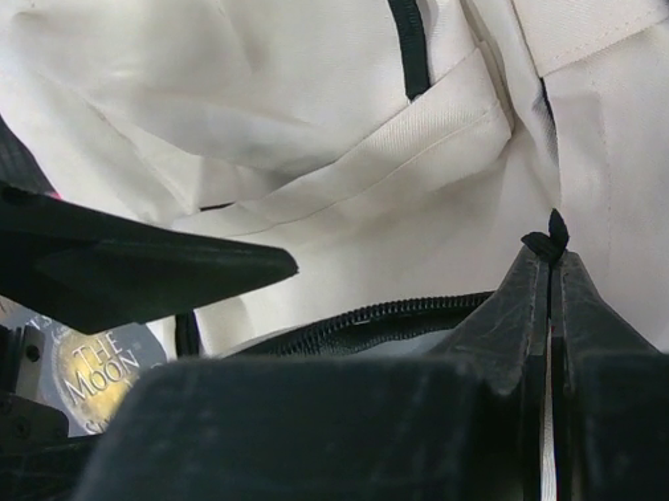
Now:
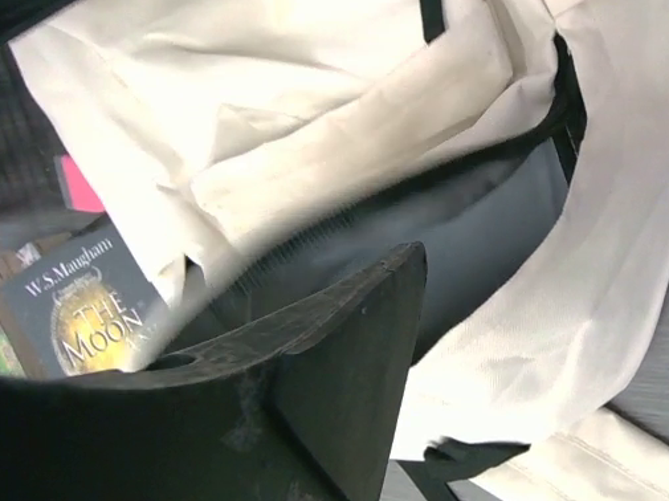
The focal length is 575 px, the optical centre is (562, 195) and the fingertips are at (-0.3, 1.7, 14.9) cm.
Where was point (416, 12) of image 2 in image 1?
[397, 61]
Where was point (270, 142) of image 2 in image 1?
[248, 196]
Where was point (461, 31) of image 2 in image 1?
[449, 86]
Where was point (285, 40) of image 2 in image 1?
[256, 86]
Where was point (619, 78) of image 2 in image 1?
[615, 161]
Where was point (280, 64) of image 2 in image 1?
[251, 114]
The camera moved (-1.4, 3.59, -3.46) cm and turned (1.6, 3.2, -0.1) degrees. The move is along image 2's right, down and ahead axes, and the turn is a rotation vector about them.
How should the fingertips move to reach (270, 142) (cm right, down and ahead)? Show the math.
Same point in image 1: (248, 196)
Lens distortion: small
Corrected for the turn = (248, 196) rotated by (-1.6, -3.2, 0.1) degrees = (205, 212)
Shift in y = 212 - 142 = 70 px
Pixels from centre = 212 - 195 = 17 px
Depth = (focal length * move down - pixels from centre * move ahead) / shift = (575 * 3.59 - 17 * (-3.46)) / 70 = (2064.25 - (-58.82)) / 70 = 2123.07 / 70 = 30.3 cm
Right of the camera = (x - centre x) * depth / focal length = (270 - 562) * 30.3 / 575 = -15.4 cm
Down from the camera = (y - centre y) * depth / focal length = (142 - 195) * 30.3 / 575 = -2.8 cm
From the fingertips = (right, down, depth) - fingertips = (-15.4, -2.8, 30.3) - (-0.3, 1.7, 14.9) = (-15.1, -4.5, 15.4) cm
Between the fingers? no
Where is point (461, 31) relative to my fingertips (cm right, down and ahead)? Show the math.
Same point in image 1: (449, 86)
Lens distortion: small
Corrected for the turn = (449, 86) rotated by (-1.6, -3.2, 0.1) degrees = (416, 101)
Shift in y = 101 - 31 = 70 px
Pixels from centre = 101 - 195 = -94 px
Depth = (focal length * move down - pixels from centre * move ahead) / shift = (575 * 3.59 - (-94) * (-3.46)) / 70 = (2064.25 - 325.24) / 70 = 1739.01 / 70 = 24.8 cm
Right of the camera = (x - centre x) * depth / focal length = (461 - 562) * 24.8 / 575 = -4.4 cm
Down from the camera = (y - centre y) * depth / focal length = (31 - 195) * 24.8 / 575 = -7.1 cm
From the fingertips = (right, down, depth) - fingertips = (-4.4, -7.1, 24.8) - (-0.3, 1.7, 14.9) = (-4.1, -8.8, 9.9) cm
Between the fingers? no
